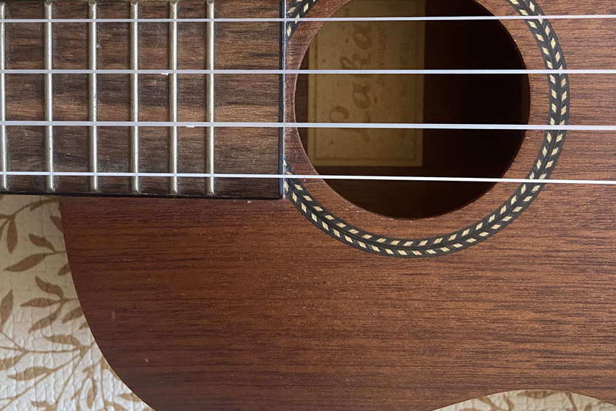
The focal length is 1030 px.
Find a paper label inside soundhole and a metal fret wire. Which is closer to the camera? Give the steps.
Paper label inside soundhole: at (369, 87), depth ≈ 26.2 cm
Metal fret wire: at (133, 94), depth ≈ 22.2 cm
Depths: 22.2 < 26.2
Closer: metal fret wire
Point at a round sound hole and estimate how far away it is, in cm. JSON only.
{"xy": [410, 102], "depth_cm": 26.4}
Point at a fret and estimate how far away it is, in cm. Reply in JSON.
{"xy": [209, 97], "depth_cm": 22.1}
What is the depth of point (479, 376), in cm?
22.7
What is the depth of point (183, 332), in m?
0.227
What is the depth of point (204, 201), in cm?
22.5
